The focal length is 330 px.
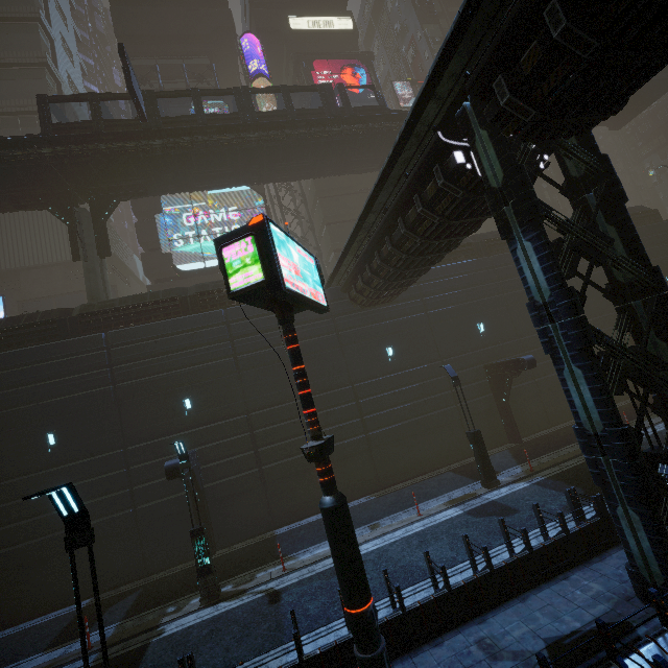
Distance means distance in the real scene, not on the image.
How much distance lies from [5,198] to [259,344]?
19.5 m

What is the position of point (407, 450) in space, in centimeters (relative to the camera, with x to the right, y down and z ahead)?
(424, 671, 1927)

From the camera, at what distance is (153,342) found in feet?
57.7

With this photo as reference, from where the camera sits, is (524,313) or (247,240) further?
(524,313)

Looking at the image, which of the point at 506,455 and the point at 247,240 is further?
the point at 506,455

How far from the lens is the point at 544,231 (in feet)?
24.4

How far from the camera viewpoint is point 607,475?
707cm

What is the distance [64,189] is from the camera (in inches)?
866

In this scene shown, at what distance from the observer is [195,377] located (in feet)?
57.9

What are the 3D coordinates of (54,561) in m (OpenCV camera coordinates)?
(-12.54, 10.20, 15.00)

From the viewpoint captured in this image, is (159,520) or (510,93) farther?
(159,520)

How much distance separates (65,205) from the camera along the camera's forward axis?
21750mm

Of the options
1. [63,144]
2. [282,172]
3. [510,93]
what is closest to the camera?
[510,93]

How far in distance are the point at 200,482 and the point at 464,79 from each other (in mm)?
18300

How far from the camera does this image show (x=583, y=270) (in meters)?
24.5

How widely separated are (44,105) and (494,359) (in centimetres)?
3151

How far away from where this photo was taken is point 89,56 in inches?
2424

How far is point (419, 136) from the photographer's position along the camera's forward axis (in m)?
9.42

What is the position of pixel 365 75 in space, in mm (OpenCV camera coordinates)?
(3443, -27940, 36125)

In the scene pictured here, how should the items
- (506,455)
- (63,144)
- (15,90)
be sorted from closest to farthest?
(506,455) < (63,144) < (15,90)

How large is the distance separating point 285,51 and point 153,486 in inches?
1810

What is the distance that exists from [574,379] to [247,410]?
49.5 ft

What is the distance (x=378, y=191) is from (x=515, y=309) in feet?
52.3
